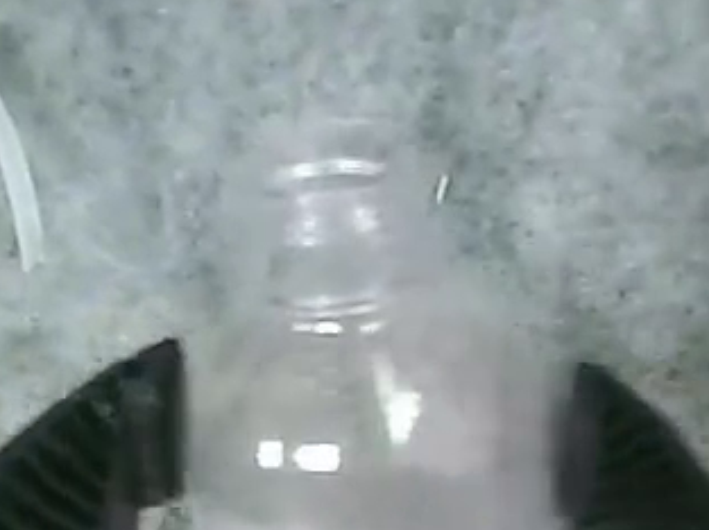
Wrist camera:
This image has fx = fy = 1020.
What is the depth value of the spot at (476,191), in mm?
~129mm
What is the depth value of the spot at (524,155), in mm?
~126mm
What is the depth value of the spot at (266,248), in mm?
~127mm
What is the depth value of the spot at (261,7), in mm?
~118mm
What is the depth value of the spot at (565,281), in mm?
~134mm
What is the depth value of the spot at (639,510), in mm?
~103mm
